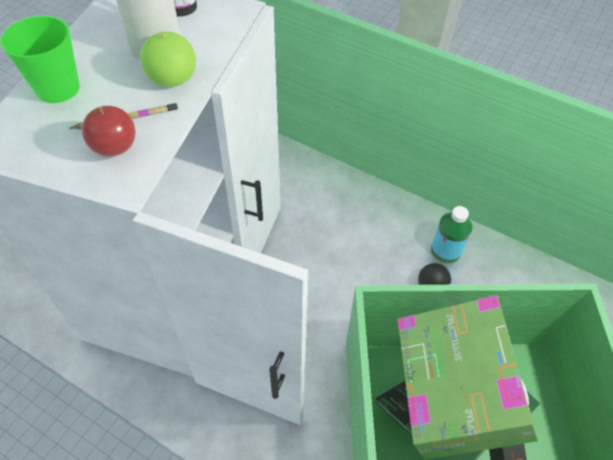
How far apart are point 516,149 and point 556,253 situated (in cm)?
33.3

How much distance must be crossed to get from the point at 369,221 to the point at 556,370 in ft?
1.58

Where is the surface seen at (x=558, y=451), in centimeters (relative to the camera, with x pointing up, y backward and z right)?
(-38.9, -101.7, 44.2)

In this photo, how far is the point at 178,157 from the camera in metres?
0.94

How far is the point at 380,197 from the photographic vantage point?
1.34 meters

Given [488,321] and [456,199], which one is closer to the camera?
[488,321]

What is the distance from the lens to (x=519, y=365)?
1.11m

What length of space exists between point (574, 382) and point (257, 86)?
0.74 m

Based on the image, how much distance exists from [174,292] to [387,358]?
497 millimetres

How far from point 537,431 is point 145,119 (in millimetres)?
849

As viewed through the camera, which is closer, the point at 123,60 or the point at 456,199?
the point at 123,60

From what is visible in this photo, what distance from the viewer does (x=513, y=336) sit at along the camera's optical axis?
3.622ft

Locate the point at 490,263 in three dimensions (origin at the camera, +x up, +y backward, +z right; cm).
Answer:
(-7.1, -124.4, 39.5)

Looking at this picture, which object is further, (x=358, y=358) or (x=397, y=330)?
(x=397, y=330)

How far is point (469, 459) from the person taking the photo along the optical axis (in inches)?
39.67

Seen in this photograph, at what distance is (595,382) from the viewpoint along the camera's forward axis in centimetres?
94.7

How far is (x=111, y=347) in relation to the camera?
110.3 cm

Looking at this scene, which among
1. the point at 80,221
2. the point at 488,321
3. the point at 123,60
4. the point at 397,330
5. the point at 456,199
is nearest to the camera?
the point at 80,221

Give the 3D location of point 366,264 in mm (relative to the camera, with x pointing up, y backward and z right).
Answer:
(-74, -1236, 127)

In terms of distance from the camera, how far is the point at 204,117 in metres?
0.99

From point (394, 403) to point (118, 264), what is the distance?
1.729 ft

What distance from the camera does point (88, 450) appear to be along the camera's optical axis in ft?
5.46

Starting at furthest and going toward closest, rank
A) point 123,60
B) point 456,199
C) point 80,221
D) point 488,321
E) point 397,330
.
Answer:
point 456,199, point 397,330, point 488,321, point 123,60, point 80,221
